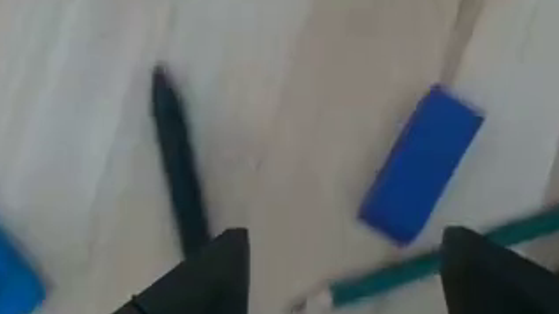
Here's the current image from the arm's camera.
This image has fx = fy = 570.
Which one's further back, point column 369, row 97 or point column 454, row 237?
point column 369, row 97
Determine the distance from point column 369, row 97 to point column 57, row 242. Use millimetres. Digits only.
108
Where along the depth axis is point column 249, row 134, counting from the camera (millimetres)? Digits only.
182
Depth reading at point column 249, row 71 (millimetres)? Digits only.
182
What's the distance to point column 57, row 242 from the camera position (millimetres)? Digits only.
177
